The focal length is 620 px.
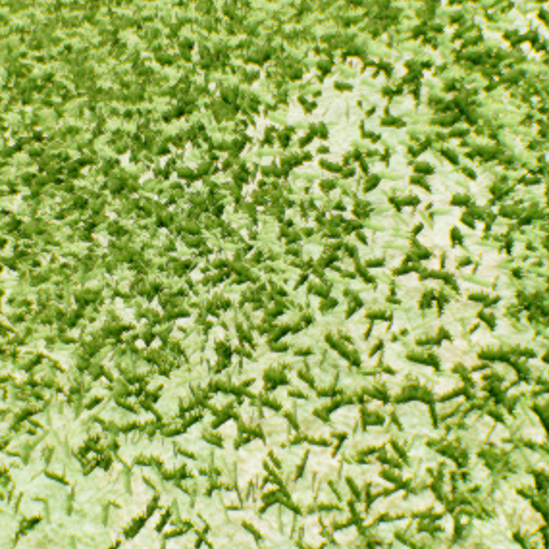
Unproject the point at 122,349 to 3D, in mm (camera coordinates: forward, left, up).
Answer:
(2463, 627, -298)

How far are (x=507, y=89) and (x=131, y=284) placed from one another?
2.12m

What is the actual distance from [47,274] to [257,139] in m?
1.22

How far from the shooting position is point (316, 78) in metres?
3.25

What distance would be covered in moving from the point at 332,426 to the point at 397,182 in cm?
121

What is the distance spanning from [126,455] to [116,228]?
1.02m

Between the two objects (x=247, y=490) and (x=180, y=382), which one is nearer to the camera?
(x=247, y=490)

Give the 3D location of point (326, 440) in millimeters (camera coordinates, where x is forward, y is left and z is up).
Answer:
(2275, -163, -571)

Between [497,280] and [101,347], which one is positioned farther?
[497,280]

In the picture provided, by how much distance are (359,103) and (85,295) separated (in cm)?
169

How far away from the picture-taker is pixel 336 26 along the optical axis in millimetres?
3489

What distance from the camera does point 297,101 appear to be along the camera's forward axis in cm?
323

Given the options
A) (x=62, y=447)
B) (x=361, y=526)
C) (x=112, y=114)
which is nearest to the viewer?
(x=361, y=526)

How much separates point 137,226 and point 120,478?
43.6 inches

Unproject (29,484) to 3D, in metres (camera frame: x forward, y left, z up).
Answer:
(2.22, 0.90, -0.76)

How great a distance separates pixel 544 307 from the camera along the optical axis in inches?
100

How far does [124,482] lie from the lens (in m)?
2.17

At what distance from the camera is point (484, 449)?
2.27 metres

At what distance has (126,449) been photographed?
2.29 m

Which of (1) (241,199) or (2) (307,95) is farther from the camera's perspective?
(2) (307,95)

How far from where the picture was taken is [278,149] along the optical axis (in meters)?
3.00

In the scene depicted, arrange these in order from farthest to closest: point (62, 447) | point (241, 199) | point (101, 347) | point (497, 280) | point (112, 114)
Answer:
1. point (112, 114)
2. point (241, 199)
3. point (497, 280)
4. point (101, 347)
5. point (62, 447)

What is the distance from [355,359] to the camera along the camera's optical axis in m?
2.44
